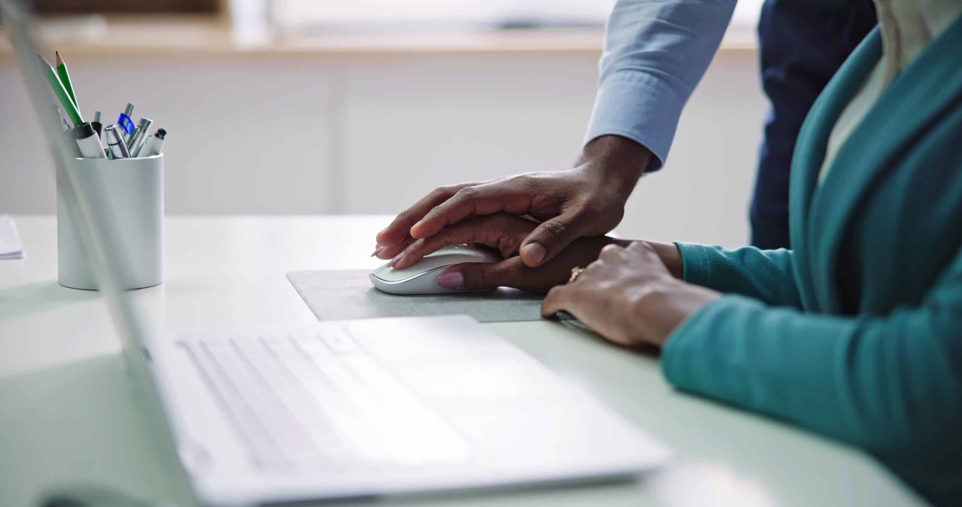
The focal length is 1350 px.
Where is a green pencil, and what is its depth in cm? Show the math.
Location: (61, 92)
Edges: (38, 55), (79, 124)
Size in the image = √((79 - 38)² + (124 - 55)²) = 80 px
True size ≈ 6.1 cm
Distance = focal length × true size / size in the image = 1350 × 6.1 / 80 = 102.9 cm
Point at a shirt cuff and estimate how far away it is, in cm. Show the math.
Location: (637, 112)
Edges: (598, 93), (674, 130)
Size in the image = √((674 - 598)² + (130 - 93)²) = 85 px
True size ≈ 7.7 cm
Distance = focal length × true size / size in the image = 1350 × 7.7 / 85 = 122.3 cm
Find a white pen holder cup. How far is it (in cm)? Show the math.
Location: (118, 213)
Edges: (96, 288), (125, 159)
Size in the image = √((125 - 96)² + (288 - 159)²) = 132 px
True size ≈ 10.3 cm
Distance = focal length × true size / size in the image = 1350 × 10.3 / 132 = 105.3 cm
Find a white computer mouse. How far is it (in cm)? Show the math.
Location: (429, 270)
Edges: (374, 286), (496, 252)
Size in the image = √((496 - 374)² + (286 - 252)²) = 127 px
True size ≈ 9.9 cm
Distance = focal length × true size / size in the image = 1350 × 9.9 / 127 = 105.2 cm
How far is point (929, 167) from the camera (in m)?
0.813
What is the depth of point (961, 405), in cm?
73.6
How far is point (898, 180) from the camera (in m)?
0.823
